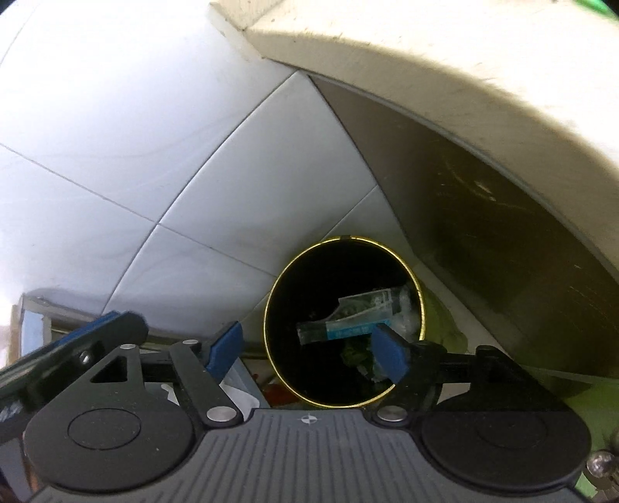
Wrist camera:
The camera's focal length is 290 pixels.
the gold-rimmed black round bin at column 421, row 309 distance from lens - 298 mm
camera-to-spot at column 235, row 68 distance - 216 mm
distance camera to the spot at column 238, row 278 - 409 mm
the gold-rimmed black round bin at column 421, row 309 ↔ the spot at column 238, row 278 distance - 254 mm
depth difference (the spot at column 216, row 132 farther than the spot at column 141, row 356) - 172 mm
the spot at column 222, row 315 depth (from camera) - 444 mm
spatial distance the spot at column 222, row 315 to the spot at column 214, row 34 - 391 mm
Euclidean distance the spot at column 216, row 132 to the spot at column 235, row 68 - 66 mm
